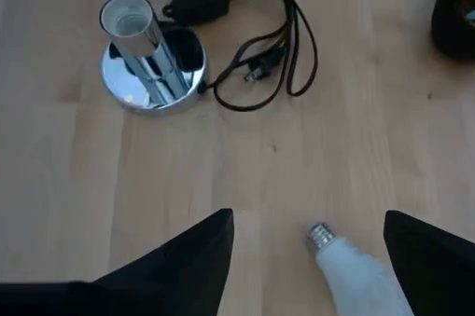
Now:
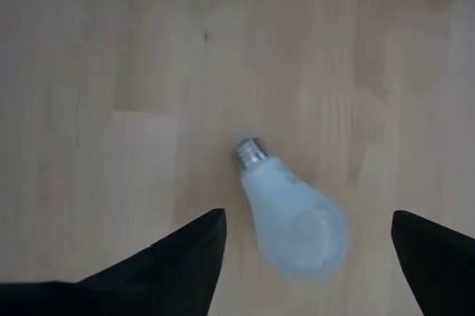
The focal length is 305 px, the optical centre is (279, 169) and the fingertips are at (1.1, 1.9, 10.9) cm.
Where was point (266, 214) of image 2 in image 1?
[341, 286]
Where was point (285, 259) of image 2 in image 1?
out of view
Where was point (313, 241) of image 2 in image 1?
[385, 306]
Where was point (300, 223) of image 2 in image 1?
[372, 290]
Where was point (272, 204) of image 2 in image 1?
[345, 277]
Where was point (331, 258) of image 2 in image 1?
out of view
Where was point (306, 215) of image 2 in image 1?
[376, 283]
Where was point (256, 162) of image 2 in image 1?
[327, 242]
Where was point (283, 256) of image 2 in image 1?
out of view
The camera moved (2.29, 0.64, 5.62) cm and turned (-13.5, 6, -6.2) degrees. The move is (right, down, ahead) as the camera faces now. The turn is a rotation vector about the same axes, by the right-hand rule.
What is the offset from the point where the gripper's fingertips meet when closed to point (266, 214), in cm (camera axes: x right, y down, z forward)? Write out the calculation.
In image 1: (341, 286)
Lens distortion: small
Corrected for the turn = (341, 286) rotated by (13.5, -6, 6.2) degrees = (297, 212)
Disparity in x = 297 − 266 = 31 px
Pixels from centre = 297 − 279 = 18 px
Depth = (focal length × move right − pixels from centre × move ahead) / disparity = (305 × 2.29 − 18 × 5.62) / 31 = (698.45 − 101.16) / 31 = 597.29 / 31 = 19.3 cm
Right of the camera = (x − centre x) × depth / focal length = (266 − 279) × 19.3 / 305 = -0.8 cm
Down from the camera = (y − centre y) × depth / focal length = (214 − 169) × 19.3 / 305 = 2.8 cm
From the fingertips = (right, down, depth) − fingertips = (-0.8, 2.8, 19.3) − (1.1, 1.9, 10.9) = (-1.9, 0.9, 8.4) cm
Between the fingers? no
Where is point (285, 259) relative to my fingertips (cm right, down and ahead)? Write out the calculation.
In image 1: out of view, so can't triangulate
Estimated depth ≈ 17.9 cm
Right of the camera = (x − centre x) × depth / focal length = (285 − 279) × 17.9 / 305 = 0.4 cm
Down from the camera = (y − centre y) × depth / focal length = (259 − 169) × 17.9 / 305 = 5.3 cm
From the fingertips = (right, down, depth) − fingertips = (0.4, 5.3, 17.9) − (1.1, 1.9, 10.9) = (-0.7, 3.4, 7.0) cm
Between the fingers? no
